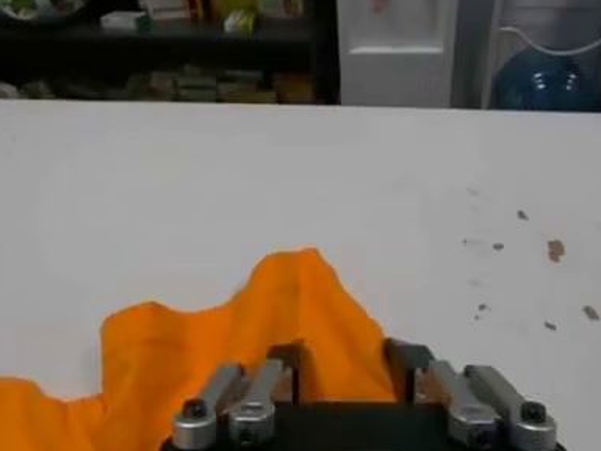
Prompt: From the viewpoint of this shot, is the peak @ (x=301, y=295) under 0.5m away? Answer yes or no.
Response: Yes.

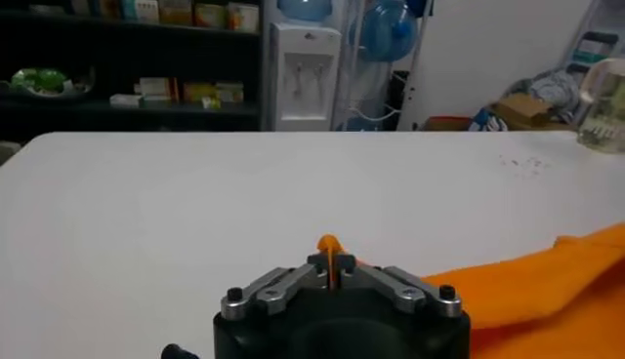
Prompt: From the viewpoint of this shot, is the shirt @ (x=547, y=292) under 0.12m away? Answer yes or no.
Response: No.

